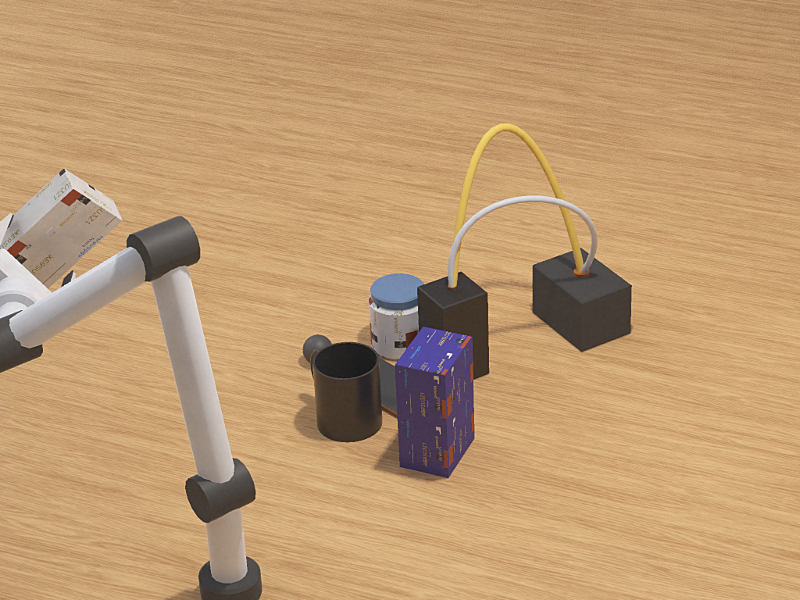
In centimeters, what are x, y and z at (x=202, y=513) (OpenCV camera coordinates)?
(-22.8, 24.6, 238.8)

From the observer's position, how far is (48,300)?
7.506ft

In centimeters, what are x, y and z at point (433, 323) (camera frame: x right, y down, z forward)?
(4.5, 3.1, 278.9)

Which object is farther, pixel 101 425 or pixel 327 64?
pixel 327 64

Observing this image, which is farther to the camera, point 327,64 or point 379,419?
point 327,64

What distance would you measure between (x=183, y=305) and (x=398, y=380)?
1.324 ft

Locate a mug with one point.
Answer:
(347, 391)

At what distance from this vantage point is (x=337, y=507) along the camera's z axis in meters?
2.617

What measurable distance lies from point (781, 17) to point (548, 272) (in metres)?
1.098

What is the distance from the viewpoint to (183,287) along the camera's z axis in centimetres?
228.8

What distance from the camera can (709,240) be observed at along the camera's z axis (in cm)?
312.7

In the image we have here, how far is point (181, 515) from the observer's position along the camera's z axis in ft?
8.581

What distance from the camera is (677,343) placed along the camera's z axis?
114.08 inches

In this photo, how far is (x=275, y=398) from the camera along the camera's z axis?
2823 mm

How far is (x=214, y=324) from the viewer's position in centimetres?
298.3

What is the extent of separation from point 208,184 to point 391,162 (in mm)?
300

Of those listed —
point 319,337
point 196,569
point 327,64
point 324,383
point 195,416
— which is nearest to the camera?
point 195,416

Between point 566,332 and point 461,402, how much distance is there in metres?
0.313
